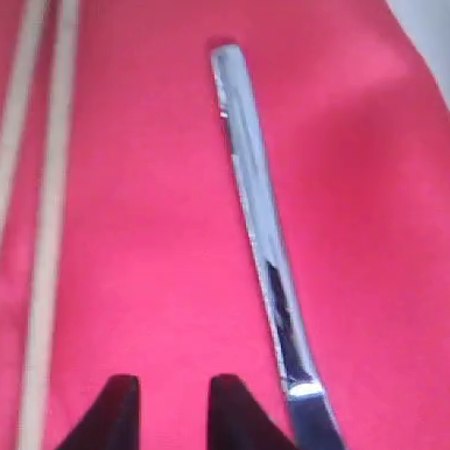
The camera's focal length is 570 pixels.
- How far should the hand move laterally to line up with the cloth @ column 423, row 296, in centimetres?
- Roughly 7.2cm to the right.
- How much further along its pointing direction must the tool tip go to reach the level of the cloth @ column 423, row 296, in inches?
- 2.0in ahead.
